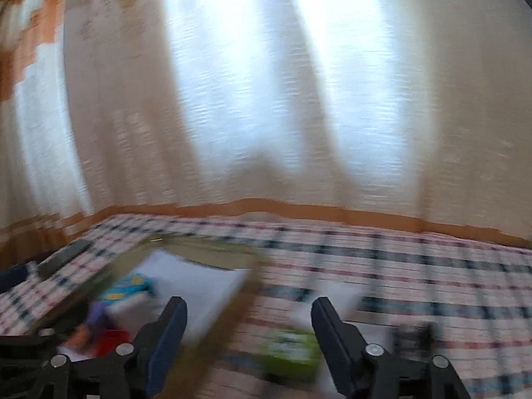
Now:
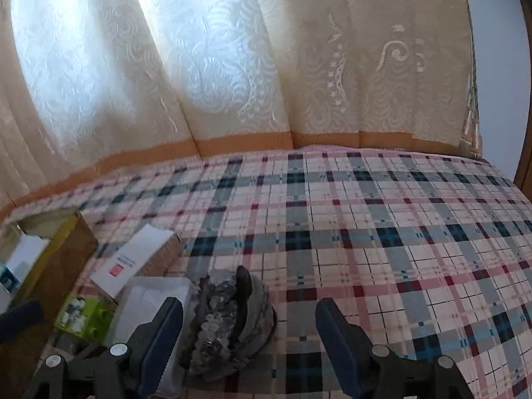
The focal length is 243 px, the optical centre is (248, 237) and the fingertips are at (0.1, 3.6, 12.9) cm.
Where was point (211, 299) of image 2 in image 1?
[402, 341]
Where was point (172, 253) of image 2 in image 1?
[356, 306]
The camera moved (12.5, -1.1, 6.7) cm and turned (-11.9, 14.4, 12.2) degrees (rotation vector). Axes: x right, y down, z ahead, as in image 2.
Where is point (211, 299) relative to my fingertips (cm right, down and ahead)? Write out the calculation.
Same point in image 1: (402, 341)
Lens distortion: too large to triangulate
Depth ≈ 14.0 cm
Right of the camera = (x - centre x) * depth / focal length = (211 - 248) * 14.0 / 243 = -2.1 cm
Down from the camera = (y - centre y) * depth / focal length = (299 - 237) * 14.0 / 243 = 3.6 cm
From the fingertips = (right, down, depth) - fingertips = (-2.1, 3.6, 14.0) - (0.1, 3.6, 12.9) = (-2.2, 0.0, 1.1) cm
Between the fingers? maybe
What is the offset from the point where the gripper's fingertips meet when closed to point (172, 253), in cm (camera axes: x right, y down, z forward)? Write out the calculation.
Same point in image 1: (356, 306)
Lens distortion: too large to triangulate
Depth ≈ 20.0 cm
Right of the camera ≈ -6.4 cm
Down from the camera ≈ 1.4 cm
From the fingertips = (right, down, depth) - fingertips = (-6.4, 1.4, 20.0) - (0.1, 3.6, 12.9) = (-6.5, -2.2, 7.1) cm
Between the fingers? no
